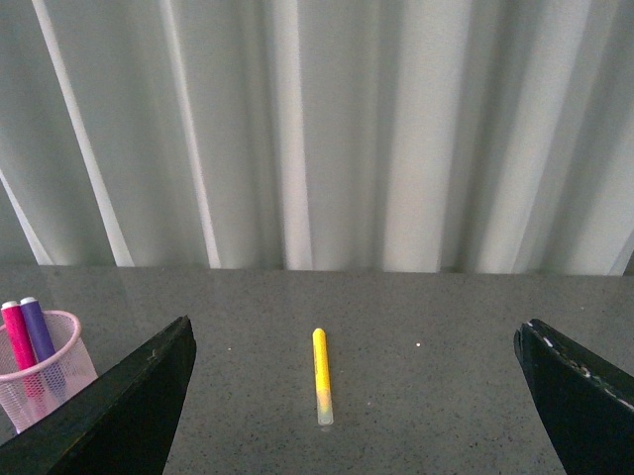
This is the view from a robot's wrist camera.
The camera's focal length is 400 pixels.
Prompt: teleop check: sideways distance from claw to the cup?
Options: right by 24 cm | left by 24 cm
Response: left by 24 cm

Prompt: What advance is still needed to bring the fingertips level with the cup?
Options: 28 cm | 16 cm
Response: 16 cm

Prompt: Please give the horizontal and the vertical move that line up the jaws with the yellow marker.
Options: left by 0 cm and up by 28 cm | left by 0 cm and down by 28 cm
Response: left by 0 cm and down by 28 cm

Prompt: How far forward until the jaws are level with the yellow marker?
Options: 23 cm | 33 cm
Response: 23 cm

